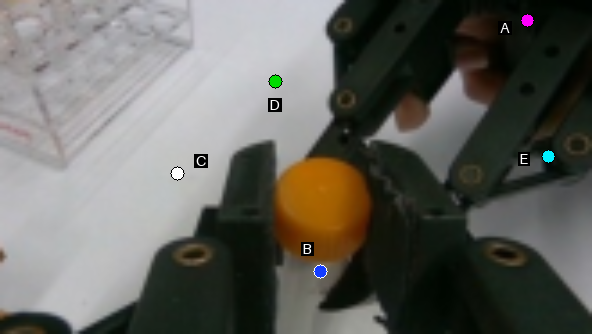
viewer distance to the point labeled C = 11.0 inches.
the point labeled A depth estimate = 5.2 inches.
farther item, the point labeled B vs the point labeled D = The point labeled D.
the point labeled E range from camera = 4.2 inches.
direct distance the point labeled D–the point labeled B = 10.8 inches.
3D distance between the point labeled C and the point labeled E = 8.5 inches.
